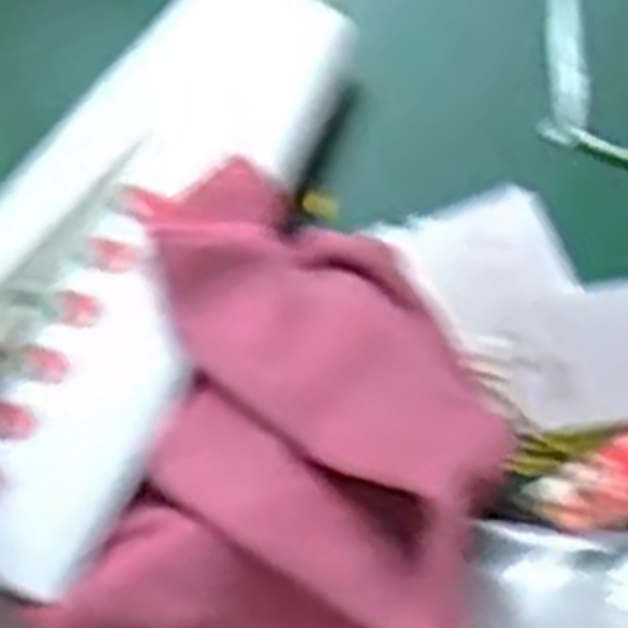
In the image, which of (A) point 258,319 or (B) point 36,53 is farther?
(B) point 36,53

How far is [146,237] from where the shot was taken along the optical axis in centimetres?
51.4

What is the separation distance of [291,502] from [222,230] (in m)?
0.102

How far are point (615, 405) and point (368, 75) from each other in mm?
158

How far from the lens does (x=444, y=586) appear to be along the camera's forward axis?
45.9 cm

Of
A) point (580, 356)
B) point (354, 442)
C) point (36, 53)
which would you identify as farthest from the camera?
point (36, 53)

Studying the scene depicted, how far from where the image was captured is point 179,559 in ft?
1.560

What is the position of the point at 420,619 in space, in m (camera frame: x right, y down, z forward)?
(0.033, 0.094, 0.456)

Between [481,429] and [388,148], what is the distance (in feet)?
0.451

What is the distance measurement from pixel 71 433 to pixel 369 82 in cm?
17.9

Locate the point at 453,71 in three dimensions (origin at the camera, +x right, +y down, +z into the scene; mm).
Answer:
(53, -92, 570)

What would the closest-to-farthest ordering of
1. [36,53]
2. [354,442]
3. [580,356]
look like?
[354,442]
[580,356]
[36,53]

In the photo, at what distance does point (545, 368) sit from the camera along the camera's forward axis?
0.522 m

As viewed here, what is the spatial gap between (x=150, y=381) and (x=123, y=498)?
0.040 meters

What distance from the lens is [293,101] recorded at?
1.749ft

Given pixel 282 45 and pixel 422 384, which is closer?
pixel 422 384

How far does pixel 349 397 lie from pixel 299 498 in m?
0.037

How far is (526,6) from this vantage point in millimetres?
574

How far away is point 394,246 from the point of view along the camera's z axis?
20.97 inches

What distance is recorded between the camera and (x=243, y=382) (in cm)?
49.2

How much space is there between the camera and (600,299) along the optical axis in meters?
0.528

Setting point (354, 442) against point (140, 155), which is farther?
point (140, 155)

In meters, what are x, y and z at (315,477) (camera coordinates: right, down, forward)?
(0.001, 0.052, 0.472)
